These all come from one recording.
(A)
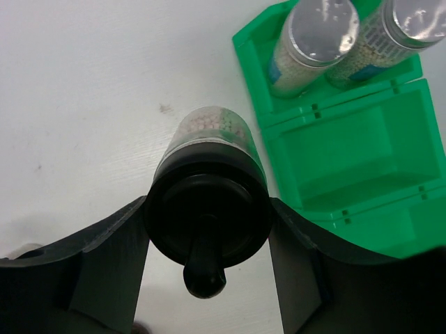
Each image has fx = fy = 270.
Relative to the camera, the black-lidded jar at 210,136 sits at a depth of 5.6 in.
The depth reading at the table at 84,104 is 14.5 in.
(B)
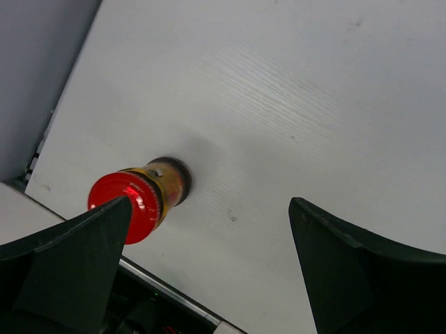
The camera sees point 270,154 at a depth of 13.4 in.
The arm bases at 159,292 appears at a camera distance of 15.5 in.
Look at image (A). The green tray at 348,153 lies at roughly 14.6 in from the camera.
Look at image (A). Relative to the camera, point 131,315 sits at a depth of 4.5 in.
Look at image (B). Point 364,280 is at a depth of 2.9 in.
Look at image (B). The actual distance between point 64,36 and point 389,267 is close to 17.2 in.
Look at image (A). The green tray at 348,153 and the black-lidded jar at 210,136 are 11.5 in apart.
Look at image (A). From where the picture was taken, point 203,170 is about 4.6 in away.
